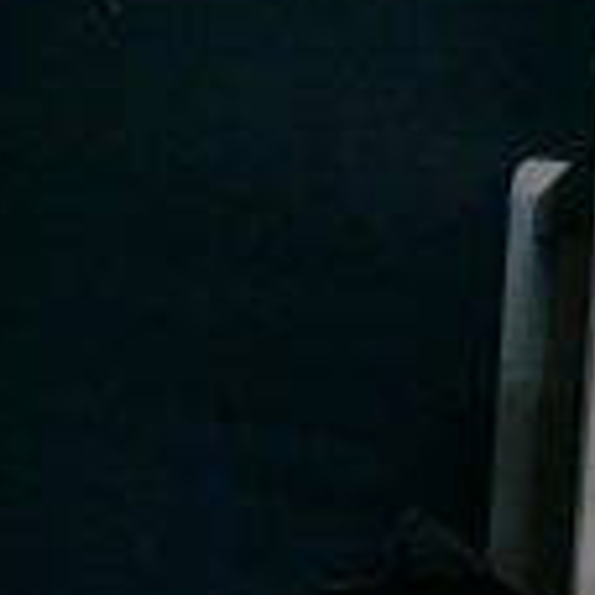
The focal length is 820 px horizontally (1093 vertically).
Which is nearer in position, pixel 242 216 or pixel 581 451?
pixel 581 451

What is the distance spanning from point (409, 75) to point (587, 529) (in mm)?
160

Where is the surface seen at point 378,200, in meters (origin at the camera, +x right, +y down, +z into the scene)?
(0.028, -0.024, 0.283)

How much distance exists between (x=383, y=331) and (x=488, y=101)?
6.9 cm

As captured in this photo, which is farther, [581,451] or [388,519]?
[388,519]

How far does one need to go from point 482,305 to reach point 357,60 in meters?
0.076

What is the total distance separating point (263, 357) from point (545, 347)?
96 mm

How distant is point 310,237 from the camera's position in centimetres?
28.5

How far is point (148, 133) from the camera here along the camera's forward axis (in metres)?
0.292

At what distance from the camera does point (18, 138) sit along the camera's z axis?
296mm

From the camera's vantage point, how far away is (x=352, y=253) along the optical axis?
0.928 feet

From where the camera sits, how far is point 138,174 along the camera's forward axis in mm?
292

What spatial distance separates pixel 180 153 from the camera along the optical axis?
0.291m

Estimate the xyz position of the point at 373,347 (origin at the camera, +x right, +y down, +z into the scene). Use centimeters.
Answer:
(2.6, 1.3, 28.0)

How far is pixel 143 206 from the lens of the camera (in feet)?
0.954

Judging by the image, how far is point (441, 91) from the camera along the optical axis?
28.4 centimetres

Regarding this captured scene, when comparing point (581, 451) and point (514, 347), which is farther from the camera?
point (514, 347)

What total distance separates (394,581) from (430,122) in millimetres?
186

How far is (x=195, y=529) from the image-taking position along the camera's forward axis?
11.09 inches

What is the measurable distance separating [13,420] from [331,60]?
144mm

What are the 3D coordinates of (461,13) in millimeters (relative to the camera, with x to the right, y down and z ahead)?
(57, -73, 285)
